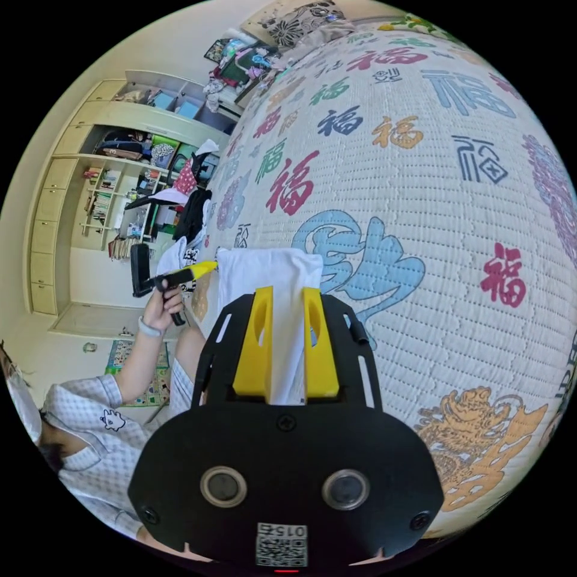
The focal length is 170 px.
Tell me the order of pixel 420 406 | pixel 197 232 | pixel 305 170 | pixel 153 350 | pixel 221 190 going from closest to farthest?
pixel 420 406 < pixel 305 170 < pixel 153 350 < pixel 221 190 < pixel 197 232

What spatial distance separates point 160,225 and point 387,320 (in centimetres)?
250.7

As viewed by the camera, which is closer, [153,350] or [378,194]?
[378,194]

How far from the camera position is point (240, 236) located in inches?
11.94

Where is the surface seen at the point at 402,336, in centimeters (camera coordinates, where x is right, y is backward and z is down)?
(9.1, -11.6, 3.4)

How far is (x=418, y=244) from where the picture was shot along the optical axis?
0.110 meters

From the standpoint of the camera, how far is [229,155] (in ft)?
1.412

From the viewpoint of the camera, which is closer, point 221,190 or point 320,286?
point 320,286

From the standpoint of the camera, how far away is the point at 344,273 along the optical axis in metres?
0.156

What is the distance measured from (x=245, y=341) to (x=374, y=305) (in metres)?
0.111

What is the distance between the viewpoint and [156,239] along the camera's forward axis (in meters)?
1.585

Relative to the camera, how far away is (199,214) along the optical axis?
0.501m

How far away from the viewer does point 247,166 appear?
0.319 meters

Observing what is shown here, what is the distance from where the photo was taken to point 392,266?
0.125 meters

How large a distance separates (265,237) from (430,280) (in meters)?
0.215

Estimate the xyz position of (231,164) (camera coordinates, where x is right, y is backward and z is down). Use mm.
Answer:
(-171, -395, -378)

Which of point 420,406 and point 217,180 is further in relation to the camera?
point 217,180

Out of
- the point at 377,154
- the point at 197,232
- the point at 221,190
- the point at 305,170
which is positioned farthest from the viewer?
the point at 197,232

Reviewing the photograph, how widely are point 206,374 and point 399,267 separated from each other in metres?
0.150

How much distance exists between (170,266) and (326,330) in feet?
1.971

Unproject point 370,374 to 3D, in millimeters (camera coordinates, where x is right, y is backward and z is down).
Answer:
(36, -65, 36)

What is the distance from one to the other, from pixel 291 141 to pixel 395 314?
0.984 ft

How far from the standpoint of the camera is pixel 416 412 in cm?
9.6
